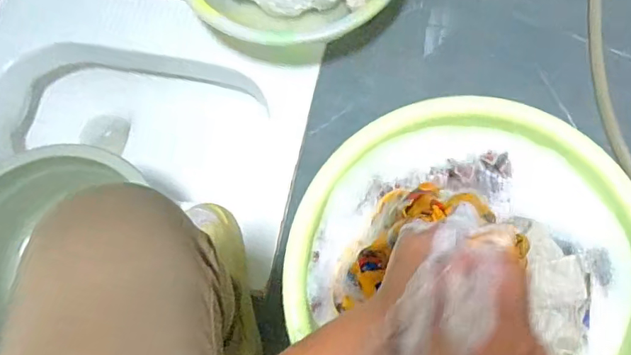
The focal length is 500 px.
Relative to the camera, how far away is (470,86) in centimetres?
76.0

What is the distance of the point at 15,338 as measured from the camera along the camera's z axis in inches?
11.61

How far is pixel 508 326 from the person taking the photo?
0.257 m

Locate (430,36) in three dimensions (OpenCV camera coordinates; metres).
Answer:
(0.195, -0.237, 0.801)

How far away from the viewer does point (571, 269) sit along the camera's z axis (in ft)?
1.613

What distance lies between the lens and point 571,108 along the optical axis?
2.324ft

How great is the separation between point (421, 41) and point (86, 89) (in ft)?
2.305

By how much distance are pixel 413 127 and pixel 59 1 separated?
29.88 inches

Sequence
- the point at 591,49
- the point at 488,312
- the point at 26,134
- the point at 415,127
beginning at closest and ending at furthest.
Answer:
the point at 488,312
the point at 415,127
the point at 591,49
the point at 26,134

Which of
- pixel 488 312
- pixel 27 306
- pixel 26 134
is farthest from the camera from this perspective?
pixel 26 134

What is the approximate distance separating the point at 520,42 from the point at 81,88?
0.860m

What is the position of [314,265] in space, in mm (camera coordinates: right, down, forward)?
(3, 97, 563)

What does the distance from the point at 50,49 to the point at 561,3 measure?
932 millimetres

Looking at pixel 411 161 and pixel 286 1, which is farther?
pixel 286 1

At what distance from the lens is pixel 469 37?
2.623ft

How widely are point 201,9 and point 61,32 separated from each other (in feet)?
1.320

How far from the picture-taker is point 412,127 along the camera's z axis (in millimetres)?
585

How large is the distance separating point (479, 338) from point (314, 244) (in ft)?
1.052

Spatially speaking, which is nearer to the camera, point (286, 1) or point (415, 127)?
point (415, 127)

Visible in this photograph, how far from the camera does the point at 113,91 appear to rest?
45.05 inches

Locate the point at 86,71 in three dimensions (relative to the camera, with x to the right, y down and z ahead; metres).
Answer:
(-0.457, -0.217, 1.070)

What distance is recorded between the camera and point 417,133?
0.587m

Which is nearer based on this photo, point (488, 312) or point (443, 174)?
point (488, 312)
